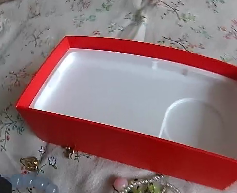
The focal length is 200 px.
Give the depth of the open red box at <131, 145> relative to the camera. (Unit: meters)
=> 0.134m, roughly.
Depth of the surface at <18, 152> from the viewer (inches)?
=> Approximately 7.2in.
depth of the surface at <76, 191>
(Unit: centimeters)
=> 15.5cm.
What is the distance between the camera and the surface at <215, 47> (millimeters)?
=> It's 247mm away.
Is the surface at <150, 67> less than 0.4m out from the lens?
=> Yep.
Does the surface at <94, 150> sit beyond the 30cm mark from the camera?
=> Nope.
